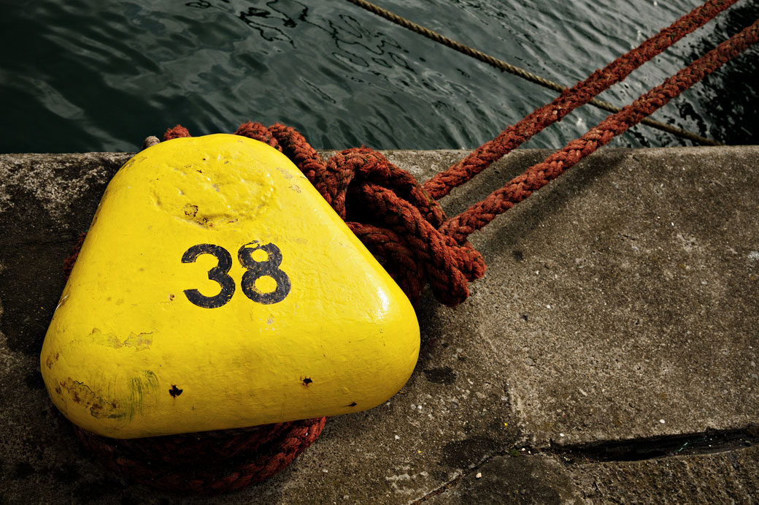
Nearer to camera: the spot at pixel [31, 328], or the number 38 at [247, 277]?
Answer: the number 38 at [247, 277]
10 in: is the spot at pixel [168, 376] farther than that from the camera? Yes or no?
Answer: yes
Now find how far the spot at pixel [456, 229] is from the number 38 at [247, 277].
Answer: 18.8 in
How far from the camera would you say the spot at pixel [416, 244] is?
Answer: 45.6 in
